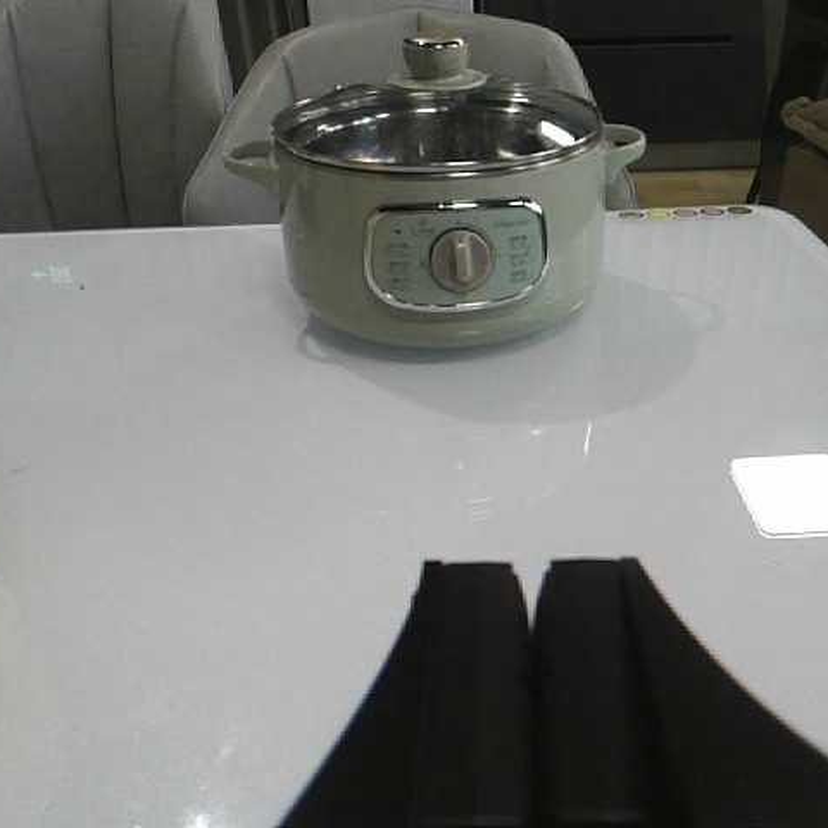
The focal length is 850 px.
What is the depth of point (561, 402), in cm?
55.9
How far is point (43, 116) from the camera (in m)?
1.321
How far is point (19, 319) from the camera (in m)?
0.661
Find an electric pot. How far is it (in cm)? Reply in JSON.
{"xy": [437, 190], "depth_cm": 52.9}
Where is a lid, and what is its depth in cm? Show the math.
Pixel: (445, 119)
Edge pixels: (319, 98), (598, 115)
Size in the image = sqrt((598 - 319)^2 + (115 - 98)^2) = 280 px
True size ≈ 20.9 cm
Distance = focal length * true size / size in the image = 850 * 20.9 / 280 = 63.4 cm
